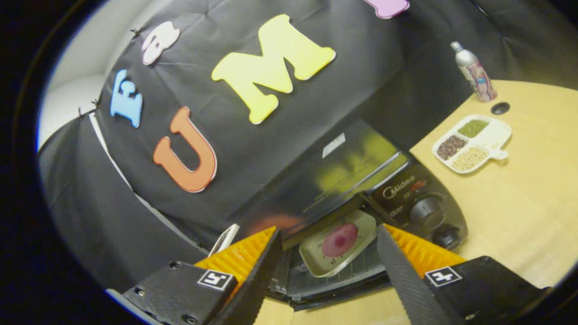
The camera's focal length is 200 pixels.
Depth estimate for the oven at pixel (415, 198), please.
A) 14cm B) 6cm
A
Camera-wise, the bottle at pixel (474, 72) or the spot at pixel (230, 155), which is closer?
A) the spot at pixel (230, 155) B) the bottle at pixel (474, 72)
B
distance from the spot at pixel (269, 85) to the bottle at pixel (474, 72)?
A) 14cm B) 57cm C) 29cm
B
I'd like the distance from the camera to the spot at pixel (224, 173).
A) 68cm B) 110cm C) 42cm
A
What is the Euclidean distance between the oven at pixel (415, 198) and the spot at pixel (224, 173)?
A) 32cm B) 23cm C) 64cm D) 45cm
C
